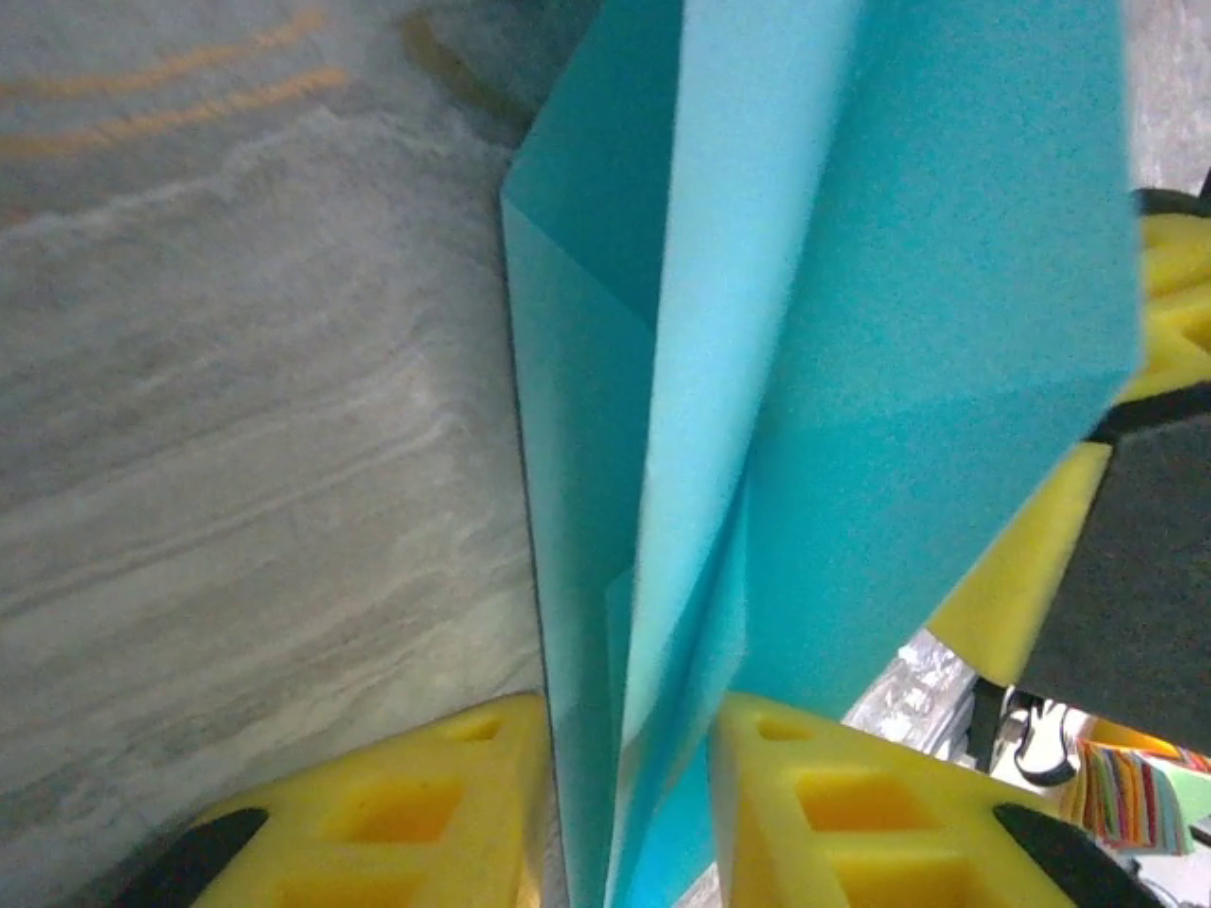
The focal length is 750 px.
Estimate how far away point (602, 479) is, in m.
0.078
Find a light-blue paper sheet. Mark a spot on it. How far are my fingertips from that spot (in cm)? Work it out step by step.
Where the fingertips would meet: pixel (625, 734), depth ≈ 9.3 cm
Light-blue paper sheet: pixel (822, 235), depth ≈ 6.5 cm
Ahead = object depth − fingertip depth = 6.5 − 9.3 = -2.8 cm
Right of the fingertips ≈ 1.7 cm
Down from the fingertips ≈ -5.4 cm
Straight-line distance = √(ahead² + right² + down²) = √((-2.8)² + 1.7² + (-5.4)²) = 6.3 cm
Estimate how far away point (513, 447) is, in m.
0.076
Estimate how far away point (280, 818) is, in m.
0.063
